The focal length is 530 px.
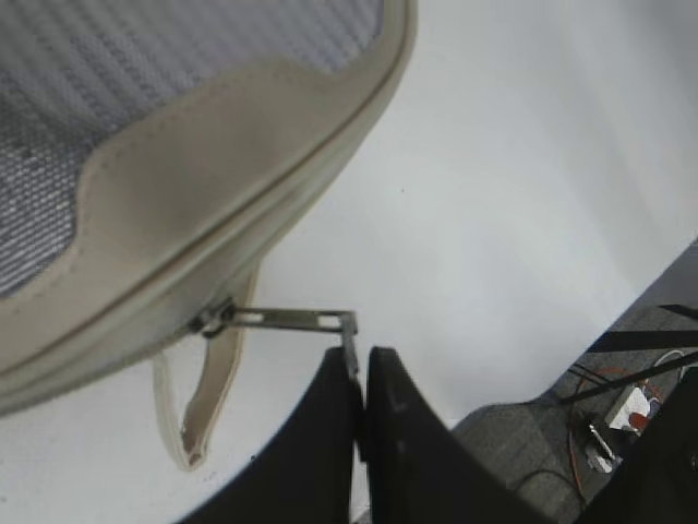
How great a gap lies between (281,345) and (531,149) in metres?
0.22

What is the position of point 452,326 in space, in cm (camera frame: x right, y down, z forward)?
(6.1, 4.9, 32.0)

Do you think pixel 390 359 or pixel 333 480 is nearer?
pixel 333 480

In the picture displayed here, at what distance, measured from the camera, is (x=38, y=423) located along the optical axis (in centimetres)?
22.0

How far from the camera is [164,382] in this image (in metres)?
0.24

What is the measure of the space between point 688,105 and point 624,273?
0.18 m

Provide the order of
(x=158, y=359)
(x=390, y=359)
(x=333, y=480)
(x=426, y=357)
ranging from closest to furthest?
(x=333, y=480), (x=390, y=359), (x=158, y=359), (x=426, y=357)

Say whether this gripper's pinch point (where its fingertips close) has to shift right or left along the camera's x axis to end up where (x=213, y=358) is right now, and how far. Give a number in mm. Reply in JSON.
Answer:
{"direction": "left", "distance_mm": 66}

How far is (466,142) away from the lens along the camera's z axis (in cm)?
34.5

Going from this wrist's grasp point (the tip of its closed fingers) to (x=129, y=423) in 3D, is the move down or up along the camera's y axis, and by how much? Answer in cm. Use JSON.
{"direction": "down", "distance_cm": 4.6}

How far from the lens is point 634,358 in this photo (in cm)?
135.3

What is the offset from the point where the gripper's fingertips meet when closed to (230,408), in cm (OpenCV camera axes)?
(-5.8, 4.6, 13.4)

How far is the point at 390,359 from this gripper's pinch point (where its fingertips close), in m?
0.01

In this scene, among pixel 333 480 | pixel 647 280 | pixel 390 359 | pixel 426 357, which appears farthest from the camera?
pixel 647 280

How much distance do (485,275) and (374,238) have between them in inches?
3.24

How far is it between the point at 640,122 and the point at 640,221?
0.08m

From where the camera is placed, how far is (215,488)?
0.809 ft

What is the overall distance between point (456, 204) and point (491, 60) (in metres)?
0.11

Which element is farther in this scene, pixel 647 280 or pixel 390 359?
pixel 647 280

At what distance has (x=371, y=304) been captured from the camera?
297 millimetres

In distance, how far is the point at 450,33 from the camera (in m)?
0.35

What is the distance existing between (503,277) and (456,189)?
0.07 m

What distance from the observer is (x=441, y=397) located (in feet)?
1.01

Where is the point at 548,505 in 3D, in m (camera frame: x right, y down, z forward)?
(0.439, 0.577, 1.194)

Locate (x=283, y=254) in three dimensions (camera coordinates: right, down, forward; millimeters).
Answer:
(-34, 6, 277)

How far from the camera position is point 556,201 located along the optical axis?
37.6 cm
